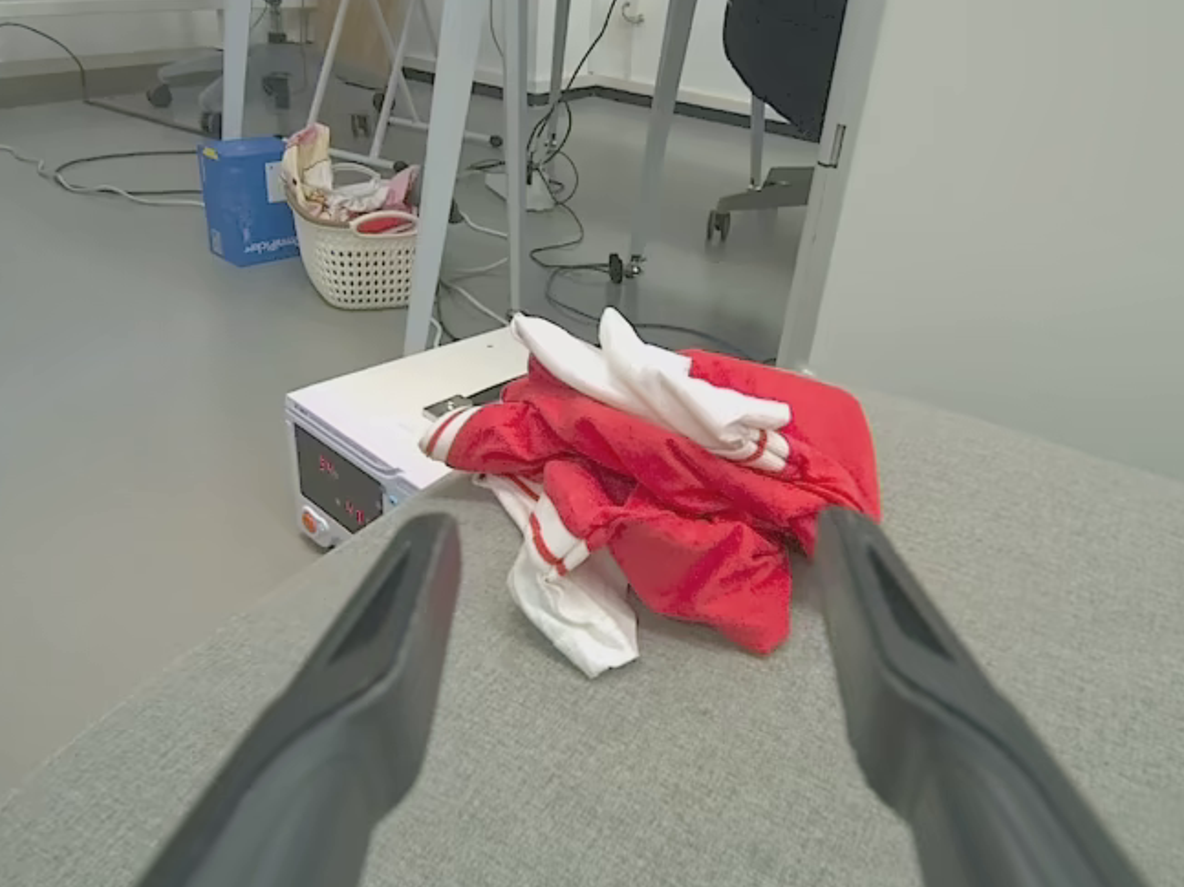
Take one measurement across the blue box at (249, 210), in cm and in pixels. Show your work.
True size ≈ 20.8 cm
Opposite edges: (239, 139), (257, 263)
Apparent size = sqrt((257 - 239)^2 + (263 - 139)^2) = 125 px
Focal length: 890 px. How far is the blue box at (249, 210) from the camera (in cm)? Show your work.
Distance from the camera = focal length * true size / apparent size = 890 * 20.8 / 125 = 148.1 cm
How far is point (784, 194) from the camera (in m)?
1.870
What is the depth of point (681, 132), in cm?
282.3
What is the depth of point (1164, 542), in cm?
39.2
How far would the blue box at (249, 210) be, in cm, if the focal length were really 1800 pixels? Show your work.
Distance from the camera = focal length * true size / apparent size = 1800 * 20.8 / 125 = 299.5 cm
